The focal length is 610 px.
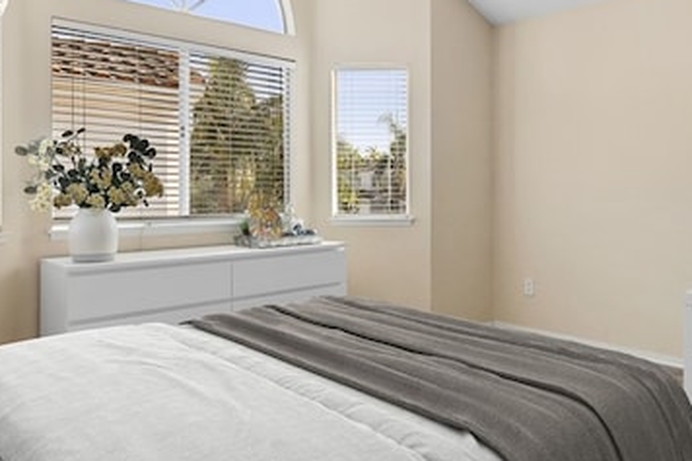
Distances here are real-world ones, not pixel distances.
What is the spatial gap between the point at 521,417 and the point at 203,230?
306 cm

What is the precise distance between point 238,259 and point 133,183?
0.66m

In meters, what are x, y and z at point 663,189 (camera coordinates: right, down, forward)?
(1.96, -0.25, 3.50)

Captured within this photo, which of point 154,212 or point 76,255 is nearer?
point 76,255

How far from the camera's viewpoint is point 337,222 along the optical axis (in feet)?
14.5

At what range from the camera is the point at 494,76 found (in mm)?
4547

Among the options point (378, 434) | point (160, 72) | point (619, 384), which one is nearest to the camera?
point (378, 434)

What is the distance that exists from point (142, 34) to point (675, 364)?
3.74m

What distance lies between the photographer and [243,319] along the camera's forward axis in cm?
216

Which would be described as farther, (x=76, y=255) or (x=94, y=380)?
(x=76, y=255)

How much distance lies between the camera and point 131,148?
11.2ft

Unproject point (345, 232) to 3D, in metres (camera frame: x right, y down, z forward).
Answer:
(0.02, 0.01, 4.41)

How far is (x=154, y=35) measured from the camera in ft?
12.6

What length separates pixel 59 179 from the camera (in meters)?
3.26

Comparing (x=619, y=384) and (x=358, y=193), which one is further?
(x=358, y=193)

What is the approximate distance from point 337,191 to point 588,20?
2118 mm

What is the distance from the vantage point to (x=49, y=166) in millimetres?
3295

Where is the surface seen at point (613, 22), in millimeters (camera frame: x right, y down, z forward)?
(1758, -1372, 3707)

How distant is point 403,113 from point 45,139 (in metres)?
2.14

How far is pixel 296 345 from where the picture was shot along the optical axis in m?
1.84

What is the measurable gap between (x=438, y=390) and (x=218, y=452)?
510mm

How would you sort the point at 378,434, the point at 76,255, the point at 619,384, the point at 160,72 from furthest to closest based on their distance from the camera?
the point at 160,72 > the point at 76,255 > the point at 619,384 > the point at 378,434

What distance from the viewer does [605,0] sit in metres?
3.73
